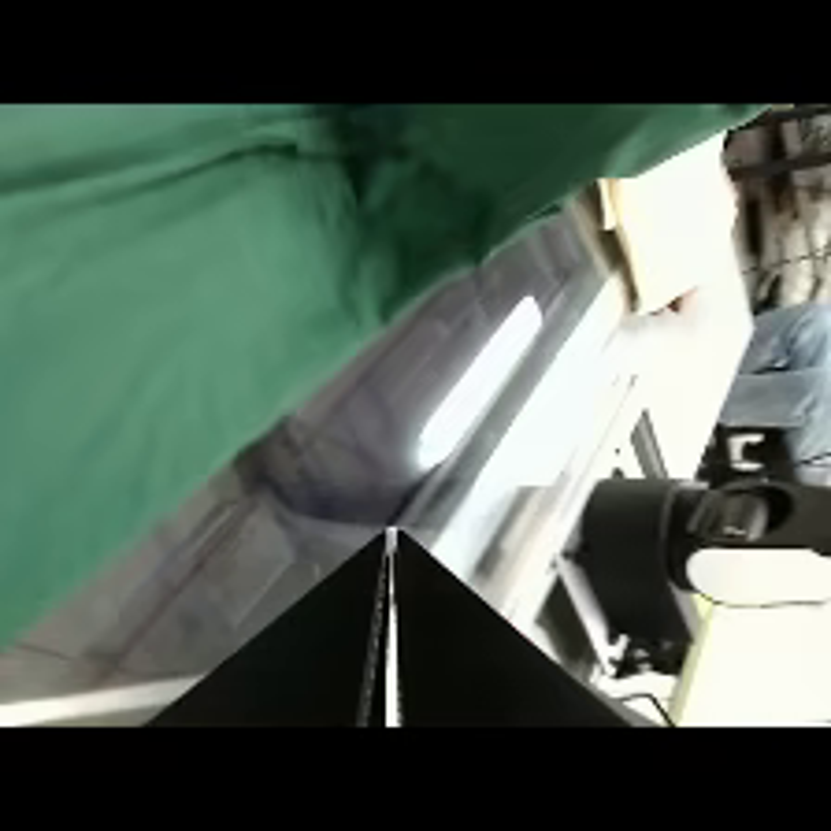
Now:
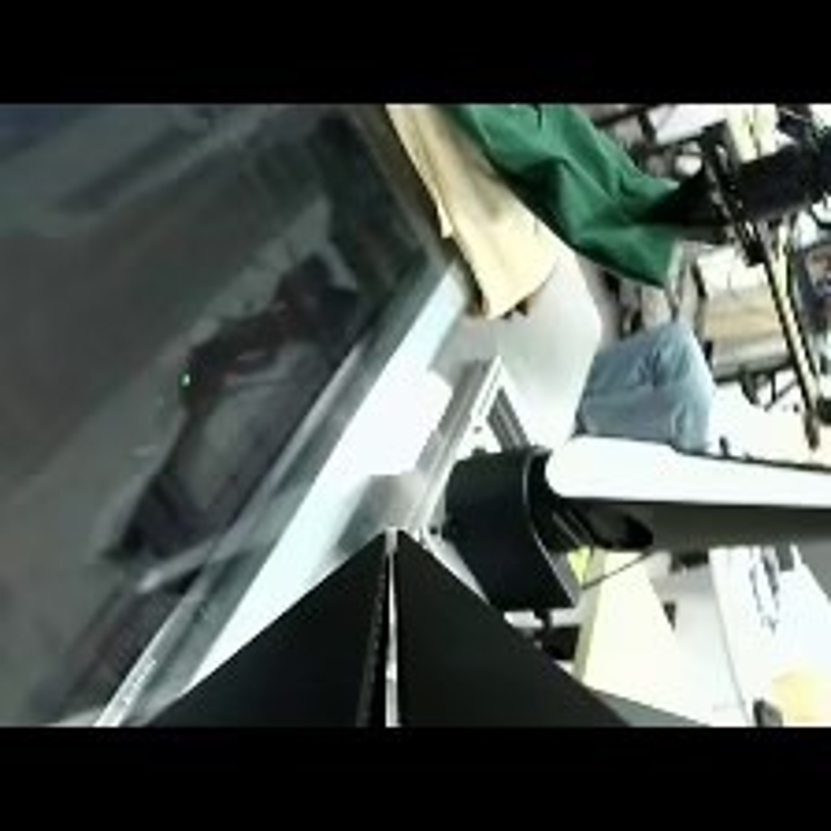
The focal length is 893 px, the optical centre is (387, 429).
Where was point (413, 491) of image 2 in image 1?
[550, 509]
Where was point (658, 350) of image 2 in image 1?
[796, 332]
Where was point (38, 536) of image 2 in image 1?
[222, 550]
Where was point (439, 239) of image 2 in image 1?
[605, 247]
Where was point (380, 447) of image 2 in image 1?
[525, 464]
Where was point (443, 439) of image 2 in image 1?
[585, 457]
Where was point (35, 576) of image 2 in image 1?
[216, 588]
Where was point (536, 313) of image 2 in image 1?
[687, 314]
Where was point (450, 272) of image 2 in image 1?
[612, 282]
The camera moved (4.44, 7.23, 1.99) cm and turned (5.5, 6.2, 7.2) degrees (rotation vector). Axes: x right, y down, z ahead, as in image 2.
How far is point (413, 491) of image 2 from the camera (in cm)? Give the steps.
Match in image 1: (550, 509)
Lens distortion: small
Without the rotation = (550, 509) rotated by (-5.5, -6.2, -7.2) degrees = (467, 579)
Disparity in y = 579 − 491 = 88 px
Pixels from centre = 579 − 429 = 150 px
Depth = (focal length × move down − pixels from centre × move ahead) ÷ disparity = (893 × 7.23 − 150 × 1.99) ÷ 88 = (6456.39 − 298.5) ÷ 88 = 6157.89 ÷ 88 = 70.0 cm
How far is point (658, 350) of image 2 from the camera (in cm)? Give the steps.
Match in image 1: (796, 332)
Lens distortion: small
Without the rotation = (796, 332) rotated by (-5.5, -6.2, -7.2) degrees = (672, 378)
Disparity in y = 378 − 350 = 28 px
Pixels from centre = 378 − 429 = -51 px
Depth = (focal length × move down − pixels from centre × move ahead) ÷ disparity = (893 × 7.23 − (-51) × 1.99) ÷ 28 = (6456.39 − (-101.49)) ÷ 28 = 6557.88 ÷ 28 = 234.2 cm
